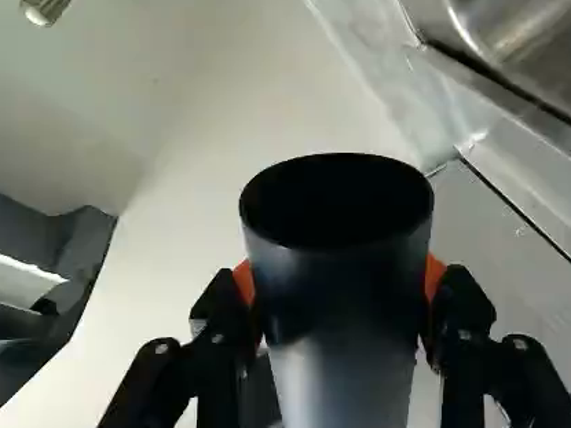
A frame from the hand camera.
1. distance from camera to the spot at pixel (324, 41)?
approx. 42.8 centimeters
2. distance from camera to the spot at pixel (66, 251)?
approx. 47.7 centimeters
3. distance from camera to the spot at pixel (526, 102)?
approx. 23.9 centimeters
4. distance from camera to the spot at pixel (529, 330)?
approx. 34.2 centimeters
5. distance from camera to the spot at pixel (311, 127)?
approx. 51.3 centimeters
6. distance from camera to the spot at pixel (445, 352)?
approx. 11.7 centimeters
